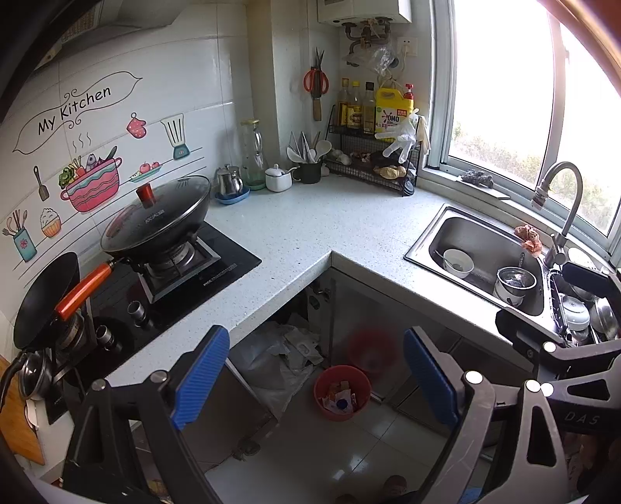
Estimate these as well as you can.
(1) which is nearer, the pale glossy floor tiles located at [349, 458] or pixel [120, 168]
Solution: pixel [120, 168]
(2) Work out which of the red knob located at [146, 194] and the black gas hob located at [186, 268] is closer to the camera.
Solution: the red knob
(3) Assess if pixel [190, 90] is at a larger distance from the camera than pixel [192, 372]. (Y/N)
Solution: Y
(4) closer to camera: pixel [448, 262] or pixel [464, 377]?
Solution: pixel [464, 377]
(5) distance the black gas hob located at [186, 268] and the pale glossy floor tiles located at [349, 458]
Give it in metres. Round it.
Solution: about 1.01 metres
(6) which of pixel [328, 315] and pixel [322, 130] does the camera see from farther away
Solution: pixel [322, 130]
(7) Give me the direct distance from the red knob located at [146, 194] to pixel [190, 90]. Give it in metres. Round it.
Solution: about 0.46 metres
